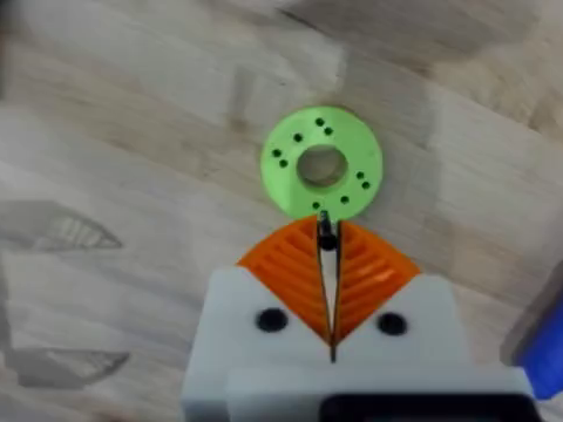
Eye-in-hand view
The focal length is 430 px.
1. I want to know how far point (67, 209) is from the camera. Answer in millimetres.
approximately 355 mm
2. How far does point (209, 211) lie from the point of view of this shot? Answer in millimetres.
approximately 347 mm
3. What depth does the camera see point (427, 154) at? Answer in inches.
approximately 12.5 in
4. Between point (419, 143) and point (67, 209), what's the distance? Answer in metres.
approximately 0.279 m
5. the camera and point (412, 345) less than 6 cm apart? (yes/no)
no
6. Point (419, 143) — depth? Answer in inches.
approximately 12.4 in
